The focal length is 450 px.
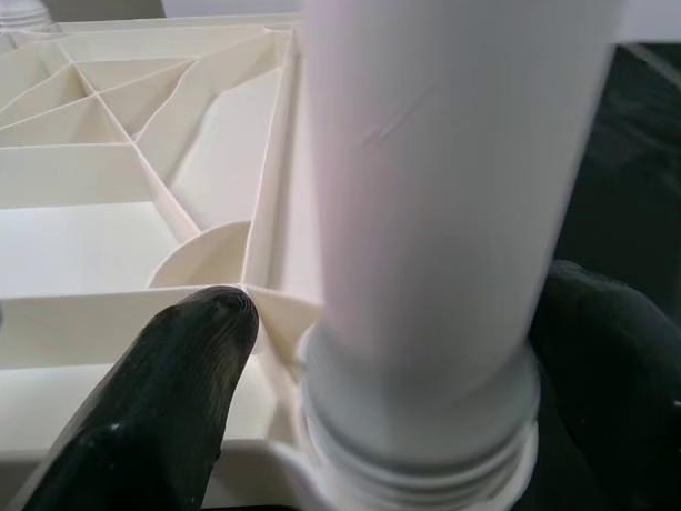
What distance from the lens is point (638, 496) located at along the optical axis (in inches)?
2.37

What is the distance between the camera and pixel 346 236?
0.199ft

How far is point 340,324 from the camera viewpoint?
70mm

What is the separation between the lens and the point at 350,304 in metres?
0.066

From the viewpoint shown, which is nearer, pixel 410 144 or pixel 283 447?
pixel 410 144

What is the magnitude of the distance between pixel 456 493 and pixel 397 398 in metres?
0.021

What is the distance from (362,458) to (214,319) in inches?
1.37

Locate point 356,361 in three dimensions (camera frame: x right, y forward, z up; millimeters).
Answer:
(2, 70, -16)

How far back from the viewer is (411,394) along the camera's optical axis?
0.070 meters

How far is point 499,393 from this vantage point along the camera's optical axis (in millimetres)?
73

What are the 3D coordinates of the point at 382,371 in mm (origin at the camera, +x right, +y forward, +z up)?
(6, 68, -17)

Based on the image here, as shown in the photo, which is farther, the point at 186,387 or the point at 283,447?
the point at 283,447

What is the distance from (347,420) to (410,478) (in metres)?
0.014

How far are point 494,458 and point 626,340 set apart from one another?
29mm

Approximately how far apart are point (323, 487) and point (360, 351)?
3.2 cm

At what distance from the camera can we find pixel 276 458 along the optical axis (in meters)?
0.095

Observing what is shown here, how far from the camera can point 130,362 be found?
0.067 meters

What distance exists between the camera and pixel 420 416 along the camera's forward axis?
7.2cm

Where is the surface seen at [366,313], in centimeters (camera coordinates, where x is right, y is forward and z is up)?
(0.4, 6.4, -0.8)

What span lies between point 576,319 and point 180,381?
2.41 inches
